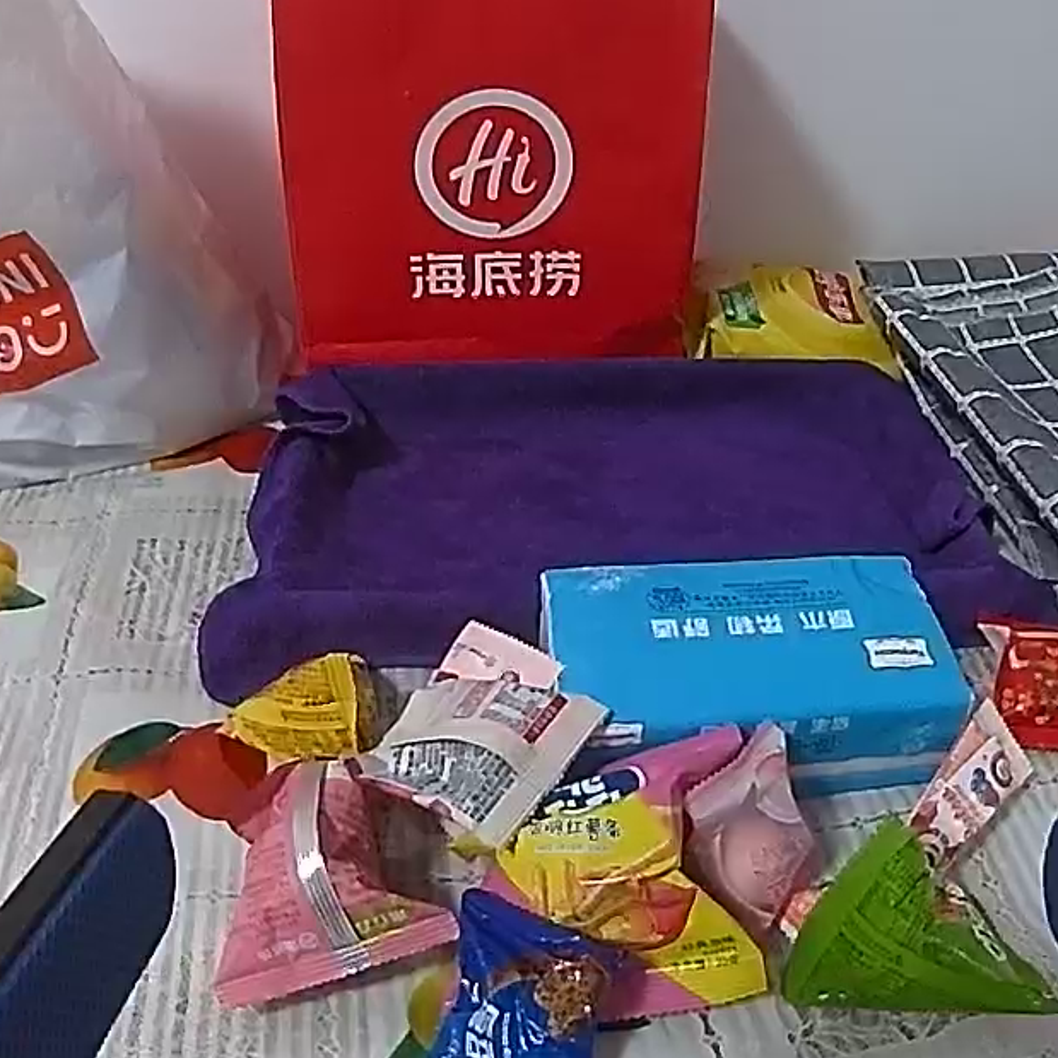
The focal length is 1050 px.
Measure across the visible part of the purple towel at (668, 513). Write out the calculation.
Real span ≈ 35.3 cm
Edges: (247, 537), (978, 497)
Span in the image = √((978 - 247)² + (537 - 497)²) = 732 px
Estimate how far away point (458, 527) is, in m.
0.526
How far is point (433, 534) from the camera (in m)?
0.519
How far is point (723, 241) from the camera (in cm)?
71.8
